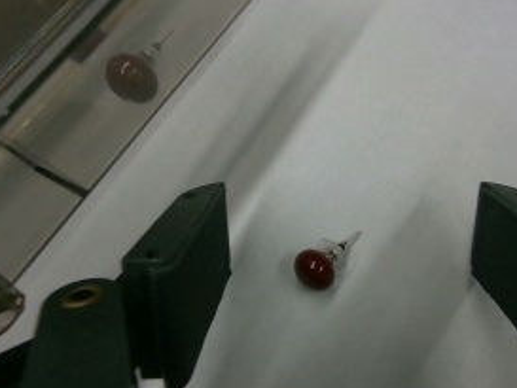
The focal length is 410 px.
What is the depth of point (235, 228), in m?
0.121
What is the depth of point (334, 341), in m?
0.109
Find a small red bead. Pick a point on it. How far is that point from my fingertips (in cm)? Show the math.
Where the fingertips would meet: pixel (355, 205), depth ~ 11.2 cm
Small red bead: pixel (313, 267), depth ~ 10.4 cm
Ahead = object depth - fingertip depth = 10.4 - 11.2 = -0.8 cm
Right of the fingertips ~ -1.1 cm
Down from the fingertips ~ 1.5 cm
Distance = sqrt(ahead**2 + right**2 + down**2) = sqrt((-0.8)**2 + (-1.1)**2 + 1.5**2) = 2.0 cm
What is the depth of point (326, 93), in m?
0.136
